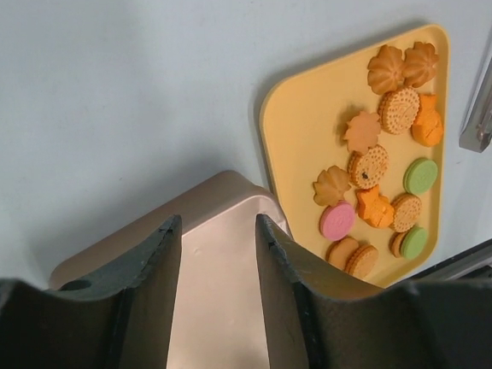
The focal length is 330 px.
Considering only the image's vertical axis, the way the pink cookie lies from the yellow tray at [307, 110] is down.
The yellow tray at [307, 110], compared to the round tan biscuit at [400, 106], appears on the left side in the image.
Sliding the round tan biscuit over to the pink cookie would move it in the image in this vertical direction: down.
